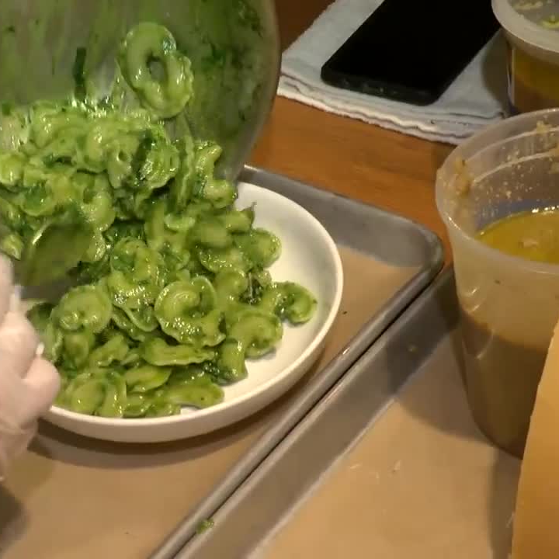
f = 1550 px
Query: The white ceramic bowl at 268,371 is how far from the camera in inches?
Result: 37.0
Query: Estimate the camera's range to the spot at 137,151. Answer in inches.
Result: 37.2
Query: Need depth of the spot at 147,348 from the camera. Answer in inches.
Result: 36.3
